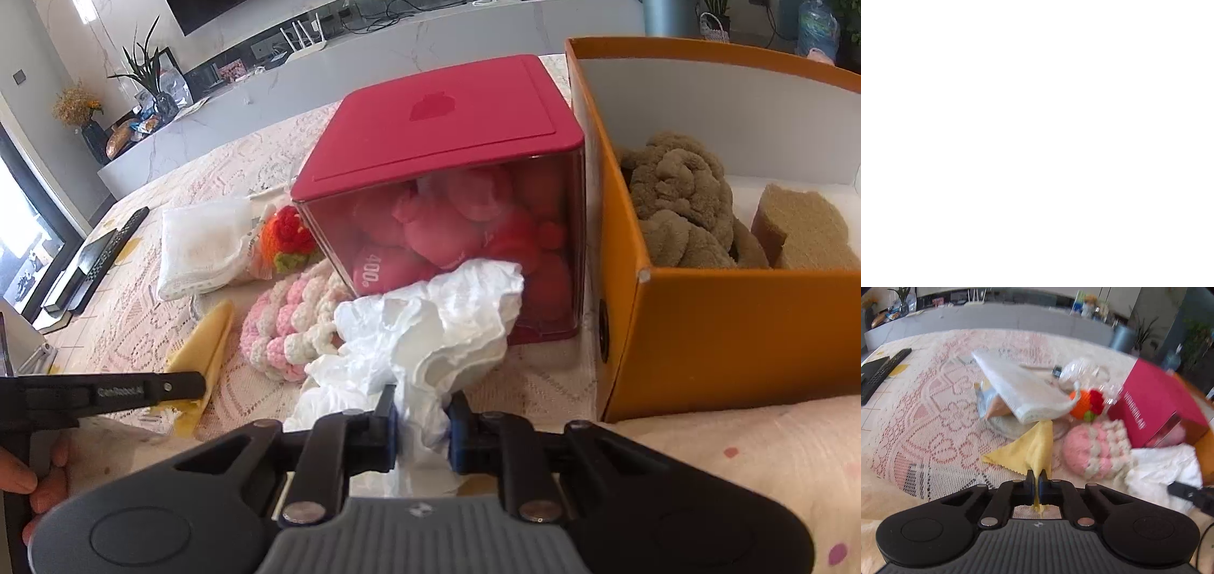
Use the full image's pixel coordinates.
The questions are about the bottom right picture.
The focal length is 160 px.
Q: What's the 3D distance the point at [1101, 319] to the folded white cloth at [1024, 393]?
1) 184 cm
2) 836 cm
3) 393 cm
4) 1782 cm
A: 1
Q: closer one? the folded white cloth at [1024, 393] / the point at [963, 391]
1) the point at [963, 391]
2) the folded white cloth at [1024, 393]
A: 2
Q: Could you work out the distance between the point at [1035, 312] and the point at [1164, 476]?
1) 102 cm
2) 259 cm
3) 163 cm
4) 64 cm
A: 3
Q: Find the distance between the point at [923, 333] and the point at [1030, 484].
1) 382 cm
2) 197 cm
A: 2
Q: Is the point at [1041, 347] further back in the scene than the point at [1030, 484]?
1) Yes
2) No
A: 1
